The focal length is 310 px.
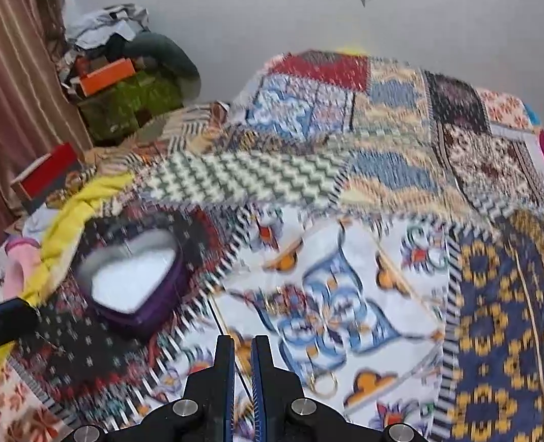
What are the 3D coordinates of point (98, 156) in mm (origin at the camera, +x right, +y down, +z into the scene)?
(-574, -239, 939)

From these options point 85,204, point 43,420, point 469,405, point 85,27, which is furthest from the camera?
point 85,27

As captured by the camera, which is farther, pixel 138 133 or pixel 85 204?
pixel 138 133

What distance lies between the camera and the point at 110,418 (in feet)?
0.530

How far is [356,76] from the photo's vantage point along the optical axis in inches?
27.29

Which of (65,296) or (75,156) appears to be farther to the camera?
(75,156)

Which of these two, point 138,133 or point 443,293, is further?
point 138,133

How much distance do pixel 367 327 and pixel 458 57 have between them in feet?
4.723

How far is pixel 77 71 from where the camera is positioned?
1363 millimetres

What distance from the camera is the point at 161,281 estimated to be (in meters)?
0.227

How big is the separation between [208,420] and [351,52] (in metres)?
1.560

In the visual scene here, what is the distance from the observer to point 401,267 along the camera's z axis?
0.783 ft

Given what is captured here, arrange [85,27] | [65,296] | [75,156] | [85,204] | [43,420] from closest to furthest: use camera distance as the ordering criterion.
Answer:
[43,420] → [65,296] → [85,204] → [75,156] → [85,27]

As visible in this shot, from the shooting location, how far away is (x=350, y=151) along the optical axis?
0.419 meters

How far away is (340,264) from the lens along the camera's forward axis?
25.0 cm

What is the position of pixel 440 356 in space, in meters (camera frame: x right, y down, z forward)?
(0.118, 0.086, 0.178)

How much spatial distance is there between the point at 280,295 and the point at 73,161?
1.195m

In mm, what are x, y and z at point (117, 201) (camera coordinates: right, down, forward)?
(-216, -34, 408)

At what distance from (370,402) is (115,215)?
1.149ft

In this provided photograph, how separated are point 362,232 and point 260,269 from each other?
0.305ft

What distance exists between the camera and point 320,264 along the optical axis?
25.4 cm

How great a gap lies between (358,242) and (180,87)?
1.810 m

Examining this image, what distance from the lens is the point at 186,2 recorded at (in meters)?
1.347
